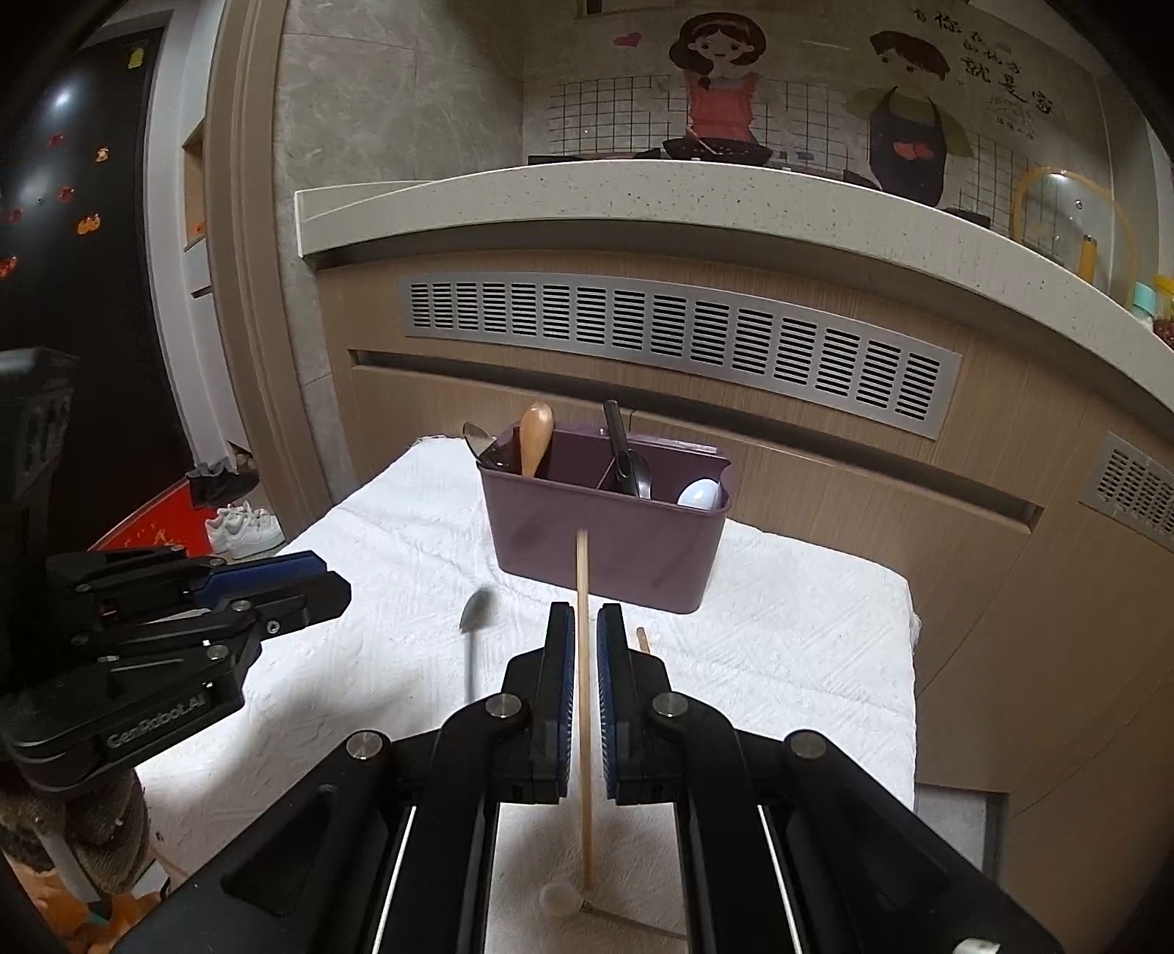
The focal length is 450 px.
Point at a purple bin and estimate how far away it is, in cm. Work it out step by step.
Position in the image: (654, 551)
Edge pixels: (483, 487), (721, 536)
Span in the image = sqrt((721 - 483)**2 + (536 - 487)**2) = 243 px
Actual span ~ 17.9 cm
Depth = focal length * actual span / span in the image = 450 * 17.9 / 243 = 33.1 cm
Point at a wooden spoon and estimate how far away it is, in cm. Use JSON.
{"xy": [536, 428], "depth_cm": 37.0}
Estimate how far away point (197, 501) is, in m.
1.250
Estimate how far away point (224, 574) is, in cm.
13.5
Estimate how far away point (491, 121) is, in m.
0.720
